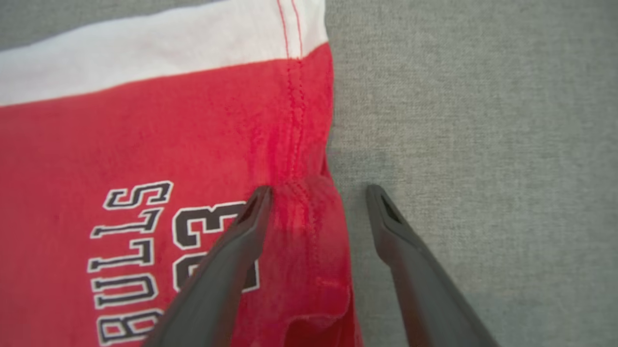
Guess how far the spot at pixel (294,66) is from the lens.
A) 10 centimeters
B) 22 centimeters
Answer: A)
Guess how far the spot at pixel (536,264) is from the lens.
A) 10 centimeters
B) 2 centimeters
C) 5 centimeters
Answer: A)
Guess how far the spot at pixel (317,178) is from the lens.
A) 5 centimeters
B) 10 centimeters
Answer: B)
